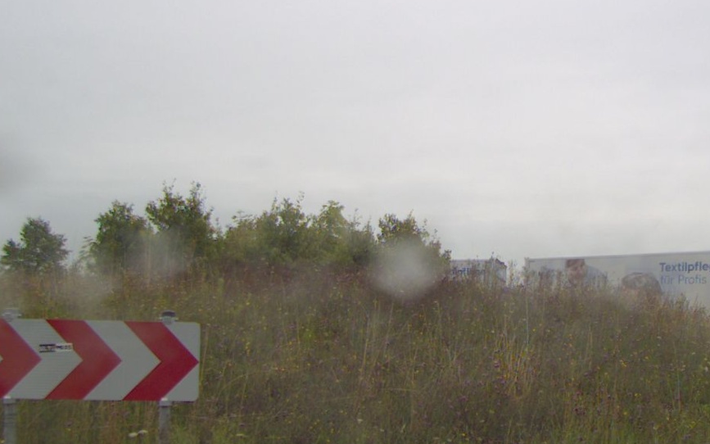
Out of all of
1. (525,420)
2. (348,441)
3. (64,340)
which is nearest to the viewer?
(64,340)

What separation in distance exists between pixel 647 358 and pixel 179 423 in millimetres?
5460

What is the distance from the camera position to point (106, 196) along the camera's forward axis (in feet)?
48.7

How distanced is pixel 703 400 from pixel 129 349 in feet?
20.0

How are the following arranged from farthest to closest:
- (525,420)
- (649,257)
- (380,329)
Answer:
(649,257) > (380,329) > (525,420)

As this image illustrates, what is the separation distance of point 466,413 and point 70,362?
3.23 metres

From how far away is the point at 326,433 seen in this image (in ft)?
20.2

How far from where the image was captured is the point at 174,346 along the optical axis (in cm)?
529

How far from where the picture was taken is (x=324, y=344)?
8221 millimetres

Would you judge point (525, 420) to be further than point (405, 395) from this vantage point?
No

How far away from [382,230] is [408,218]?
0.57 meters

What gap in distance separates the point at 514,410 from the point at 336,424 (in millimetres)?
1562

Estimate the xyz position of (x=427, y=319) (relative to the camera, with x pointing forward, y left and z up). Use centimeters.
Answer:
(919, -83, -107)

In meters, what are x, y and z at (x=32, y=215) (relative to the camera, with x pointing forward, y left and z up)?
(42.55, 16.65, 0.29)

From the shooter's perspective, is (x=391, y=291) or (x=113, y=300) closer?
(x=113, y=300)

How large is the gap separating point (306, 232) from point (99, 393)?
793 cm

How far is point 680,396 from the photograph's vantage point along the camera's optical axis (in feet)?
27.3

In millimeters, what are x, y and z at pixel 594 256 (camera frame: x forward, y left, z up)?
(26353, -7923, -1114)

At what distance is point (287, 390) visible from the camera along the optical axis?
6598 mm

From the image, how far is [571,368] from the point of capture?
27.5 feet

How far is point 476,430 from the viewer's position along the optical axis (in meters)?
6.49

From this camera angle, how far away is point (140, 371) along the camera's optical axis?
526 cm

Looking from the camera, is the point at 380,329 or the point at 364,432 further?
the point at 380,329
